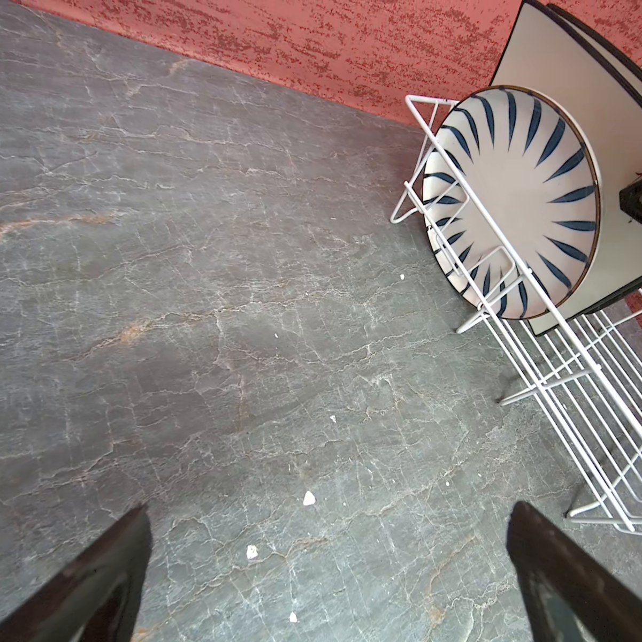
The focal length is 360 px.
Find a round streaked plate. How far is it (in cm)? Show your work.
Location: (510, 139)
Opposite edges: (459, 103), (578, 285)
Size in the image = sqrt((578 - 459)^2 + (285 - 103)^2) = 217 px
Real size ≈ 18.9 cm
Distance = focal length * real size / size in the image = 360 * 18.9 / 217 = 31.4 cm
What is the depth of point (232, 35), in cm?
45.1
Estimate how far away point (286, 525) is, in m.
0.245
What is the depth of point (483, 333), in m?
0.417
